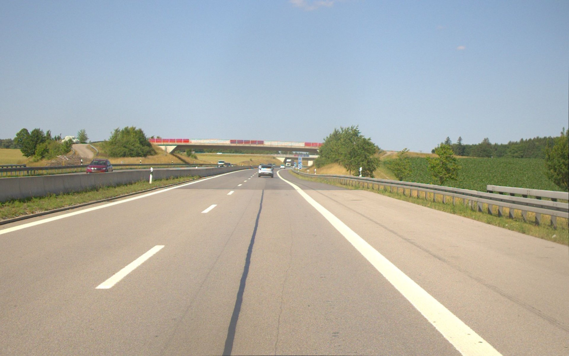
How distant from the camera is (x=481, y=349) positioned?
27.9 ft

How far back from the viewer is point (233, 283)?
41.2ft

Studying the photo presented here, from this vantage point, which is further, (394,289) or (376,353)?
(394,289)

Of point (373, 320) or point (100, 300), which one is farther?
point (100, 300)

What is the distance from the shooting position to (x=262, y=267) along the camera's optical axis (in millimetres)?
14448

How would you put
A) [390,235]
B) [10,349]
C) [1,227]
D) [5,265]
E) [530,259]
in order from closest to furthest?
1. [10,349]
2. [5,265]
3. [530,259]
4. [390,235]
5. [1,227]

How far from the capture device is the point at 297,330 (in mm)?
9045

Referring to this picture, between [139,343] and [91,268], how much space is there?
19.3ft

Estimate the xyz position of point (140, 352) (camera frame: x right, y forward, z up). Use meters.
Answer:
(-1.13, 8.10, -1.41)

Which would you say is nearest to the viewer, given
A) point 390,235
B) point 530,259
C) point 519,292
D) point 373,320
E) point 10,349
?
point 10,349

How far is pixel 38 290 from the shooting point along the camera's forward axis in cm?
1173

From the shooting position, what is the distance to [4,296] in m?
11.1

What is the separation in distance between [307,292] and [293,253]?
15.6 ft

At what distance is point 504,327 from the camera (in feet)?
30.7

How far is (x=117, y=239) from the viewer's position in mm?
18940

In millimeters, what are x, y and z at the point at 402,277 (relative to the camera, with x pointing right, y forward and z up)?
(1606, 13613, -1368)

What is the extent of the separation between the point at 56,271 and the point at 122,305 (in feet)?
11.7

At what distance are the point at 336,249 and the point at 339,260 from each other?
2.04 meters

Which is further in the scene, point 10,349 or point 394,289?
point 394,289

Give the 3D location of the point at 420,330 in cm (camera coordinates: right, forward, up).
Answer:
(123, 910, -139)

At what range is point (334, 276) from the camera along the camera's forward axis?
1350 cm

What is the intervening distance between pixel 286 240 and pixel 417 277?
19.6 feet

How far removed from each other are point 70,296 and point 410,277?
4.68 meters
